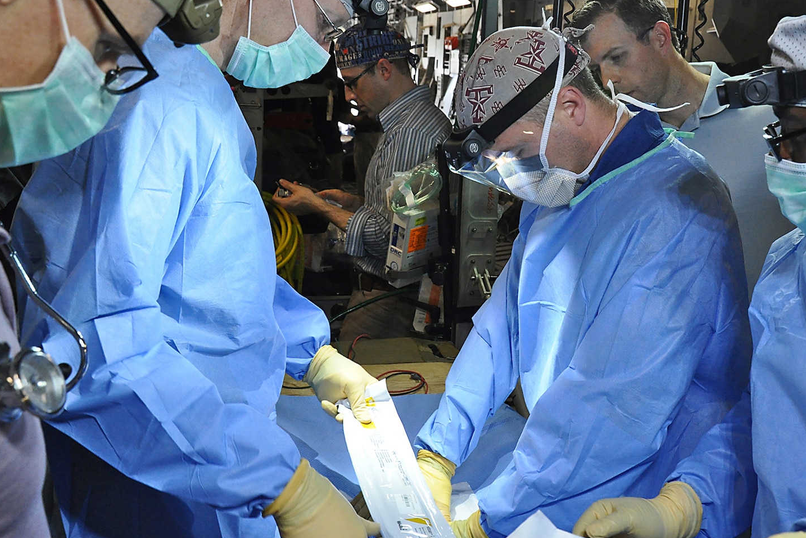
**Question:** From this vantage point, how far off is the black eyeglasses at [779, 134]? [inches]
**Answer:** Roughly 36.7 inches

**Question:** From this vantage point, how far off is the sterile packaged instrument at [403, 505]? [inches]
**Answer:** Roughly 41.9 inches

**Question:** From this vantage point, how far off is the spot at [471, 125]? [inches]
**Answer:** Roughly 48.4 inches

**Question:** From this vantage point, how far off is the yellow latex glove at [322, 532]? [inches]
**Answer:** Roughly 36.9 inches

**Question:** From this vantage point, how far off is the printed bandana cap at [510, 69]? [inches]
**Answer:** Roughly 47.5 inches

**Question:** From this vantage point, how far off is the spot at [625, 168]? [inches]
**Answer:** Roughly 48.3 inches

